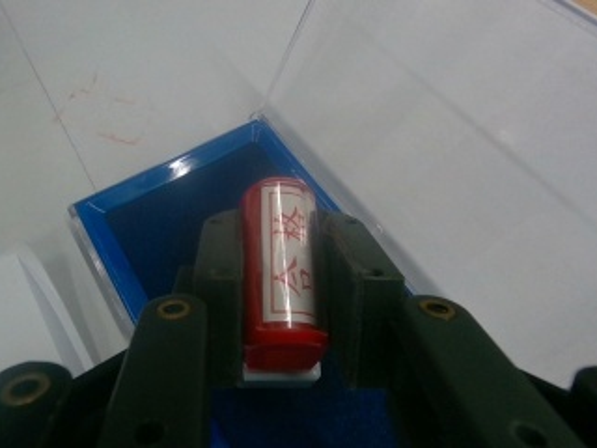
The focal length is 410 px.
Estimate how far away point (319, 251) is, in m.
0.095
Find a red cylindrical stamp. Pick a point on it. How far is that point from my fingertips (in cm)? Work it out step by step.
Where the fingertips would meet: at (275, 254), depth ~ 11.2 cm
Red cylindrical stamp: at (284, 335), depth ~ 8.2 cm
Forward = object depth - fingertip depth = 8.2 - 11.2 = -3.0 cm
Right of the fingertips ~ -0.1 cm
Down from the fingertips ~ 1.4 cm
Straight-line distance = sqrt(forward**2 + right**2 + down**2) = sqrt((-3.0)**2 + (-0.1)**2 + 1.4**2) = 3.3 cm
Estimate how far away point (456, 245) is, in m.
0.163
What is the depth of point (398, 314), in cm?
7.3
